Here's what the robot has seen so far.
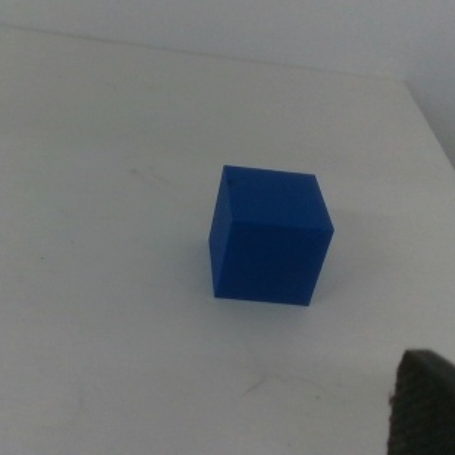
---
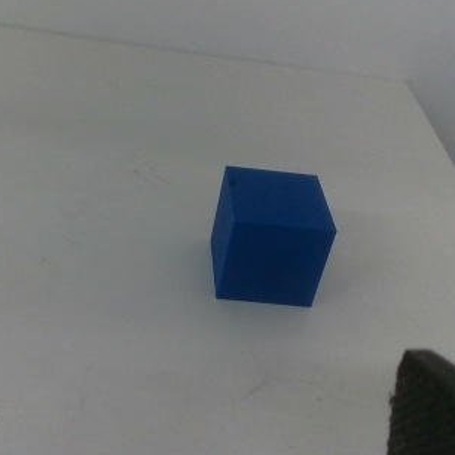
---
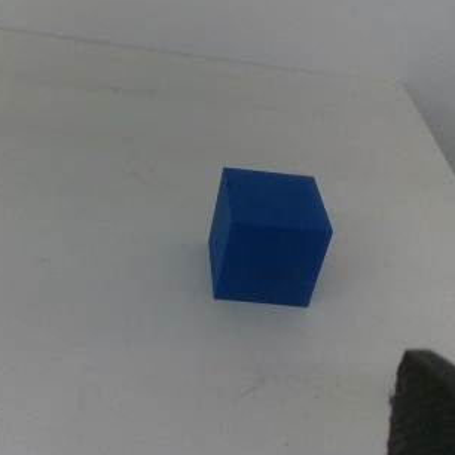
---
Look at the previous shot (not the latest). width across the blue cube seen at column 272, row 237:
6 cm.
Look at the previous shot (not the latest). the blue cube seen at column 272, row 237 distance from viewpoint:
33 cm.
